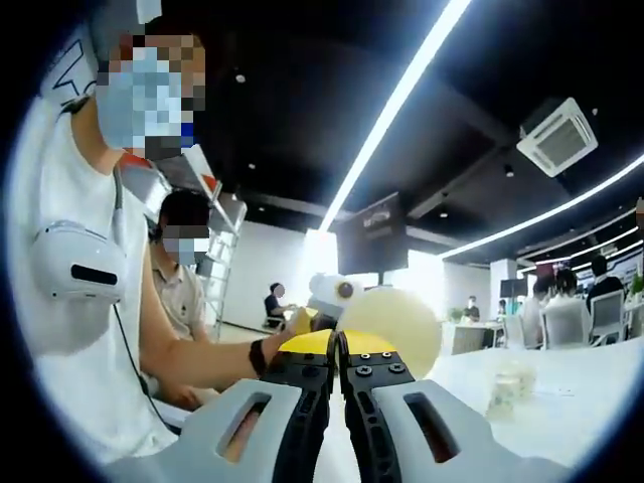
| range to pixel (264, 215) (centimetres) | 522 |
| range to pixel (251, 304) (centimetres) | 461 |
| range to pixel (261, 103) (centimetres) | 220 |
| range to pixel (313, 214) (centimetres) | 495 |
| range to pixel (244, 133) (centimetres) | 273 |
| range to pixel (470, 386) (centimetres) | 41 |
